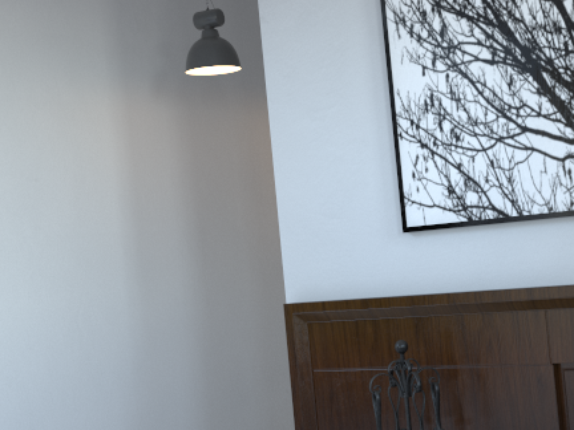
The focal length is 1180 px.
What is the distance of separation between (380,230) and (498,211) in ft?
1.99

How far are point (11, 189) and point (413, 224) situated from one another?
2.12 m

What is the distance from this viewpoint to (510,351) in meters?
4.80

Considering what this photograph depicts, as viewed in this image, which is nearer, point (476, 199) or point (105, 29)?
point (476, 199)

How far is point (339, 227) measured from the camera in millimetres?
5330

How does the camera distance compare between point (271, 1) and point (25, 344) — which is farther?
point (25, 344)

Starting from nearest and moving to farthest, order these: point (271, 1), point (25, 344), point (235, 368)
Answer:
point (271, 1), point (25, 344), point (235, 368)

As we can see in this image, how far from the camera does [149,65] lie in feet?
22.4

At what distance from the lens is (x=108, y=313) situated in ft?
21.0

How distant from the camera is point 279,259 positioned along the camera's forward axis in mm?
7658

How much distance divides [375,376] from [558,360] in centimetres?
75

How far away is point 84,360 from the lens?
20.5 feet

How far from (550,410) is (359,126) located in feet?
4.93

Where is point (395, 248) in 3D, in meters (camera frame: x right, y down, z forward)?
(0.48, 0.15, 5.16)

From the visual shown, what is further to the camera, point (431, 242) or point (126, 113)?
point (126, 113)

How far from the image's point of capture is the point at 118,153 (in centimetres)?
658

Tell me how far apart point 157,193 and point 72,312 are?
938 mm

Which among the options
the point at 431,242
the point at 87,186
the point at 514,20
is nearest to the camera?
the point at 514,20

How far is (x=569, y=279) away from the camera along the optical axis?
4.67 meters

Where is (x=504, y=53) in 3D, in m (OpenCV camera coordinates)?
(0.89, -0.66, 4.77)

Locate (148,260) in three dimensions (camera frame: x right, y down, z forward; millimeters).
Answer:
(-772, 256, 6689)

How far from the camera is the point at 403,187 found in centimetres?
508

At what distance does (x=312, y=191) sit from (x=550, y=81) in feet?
4.20
